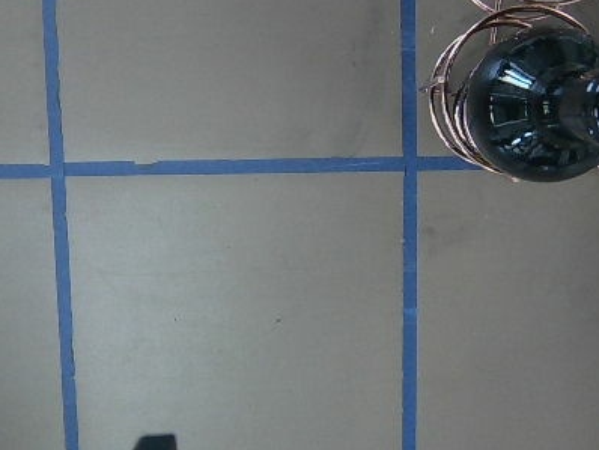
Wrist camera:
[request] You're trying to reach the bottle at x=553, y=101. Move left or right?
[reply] The answer is right.
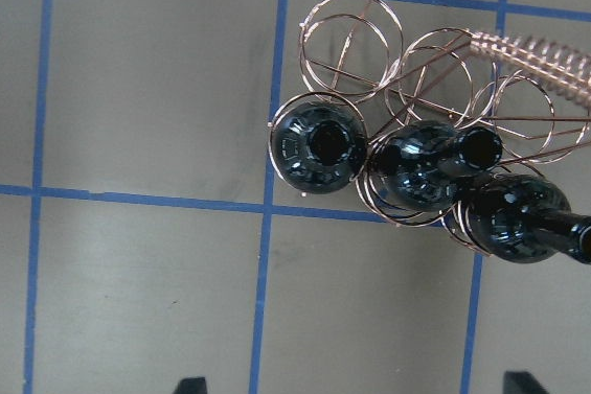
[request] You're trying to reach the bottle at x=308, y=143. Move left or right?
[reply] The answer is left.
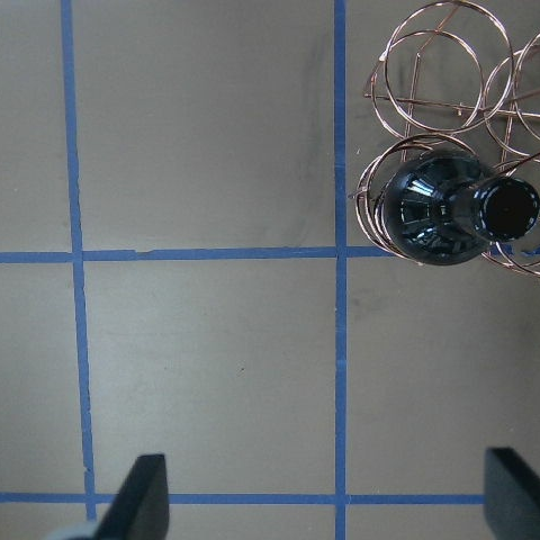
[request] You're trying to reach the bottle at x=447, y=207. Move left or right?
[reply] The answer is right.
